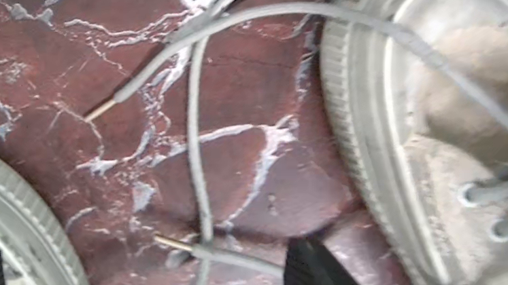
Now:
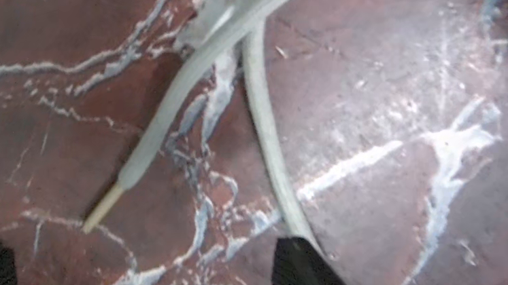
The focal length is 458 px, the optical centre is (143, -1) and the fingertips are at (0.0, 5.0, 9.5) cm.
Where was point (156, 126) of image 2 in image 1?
[140, 76]
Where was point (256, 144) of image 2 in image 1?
[185, 103]
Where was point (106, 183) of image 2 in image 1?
[104, 98]
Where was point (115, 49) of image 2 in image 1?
[136, 31]
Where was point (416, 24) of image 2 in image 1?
[268, 69]
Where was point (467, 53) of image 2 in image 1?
[287, 91]
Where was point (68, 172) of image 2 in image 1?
[87, 86]
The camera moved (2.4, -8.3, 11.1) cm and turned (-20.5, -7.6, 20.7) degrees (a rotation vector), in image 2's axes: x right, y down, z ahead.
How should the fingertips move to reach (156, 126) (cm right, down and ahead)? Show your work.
Match in image 1: (140, 76)
Lens distortion: small
Corrected for the turn = (140, 76) rotated by (20.5, 7.6, -20.7) degrees = (199, -102)
Parallax in y = -102 - 126 = -228 px
Pixels from centre = -102 - (-1) = -101 px
Depth = (focal length × move down - pixels from centre × move ahead) / parallax = (458 × (-8.3) - (-101) × 11.1) / (-228) = (-3801.4 - (-1121.1)) / (-228) = -2680.3 / (-228) = 11.8 cm
Right of the camera ≈ 0.3 cm
Down from the camera ≈ 3.1 cm
Offset = (right, down, depth) - fingertips = (0.3, 3.1, 11.8) - (0.0, 5.0, 9.5) = (0.3, -1.9, 2.3) cm
Is that point where the fingertips would close? no
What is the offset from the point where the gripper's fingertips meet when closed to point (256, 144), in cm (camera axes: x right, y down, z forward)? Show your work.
Match in image 1: (185, 103)
Lens distortion: small
Corrected for the turn = (185, 103) rotated by (20.5, 7.6, -20.7) degrees = (251, -92)
Parallax in y = -92 - 144 = -236 px
Pixels from centre = -92 - (-1) = -91 px
Depth = (focal length × move down - pixels from centre × move ahead) / parallax = (458 × (-8.3) - (-91) × 11.1) / (-236) = (-3801.4 - (-1010.1)) / (-236) = -2791.3 / (-236) = 11.8 cm
Right of the camera ≈ 2.9 cm
Down from the camera ≈ 3.5 cm
Offset = (right, down, depth) - fingertips = (2.9, 3.5, 11.8) - (0.0, 5.0, 9.5) = (2.9, -1.5, 2.3) cm
Is that point where the fingertips would close? no
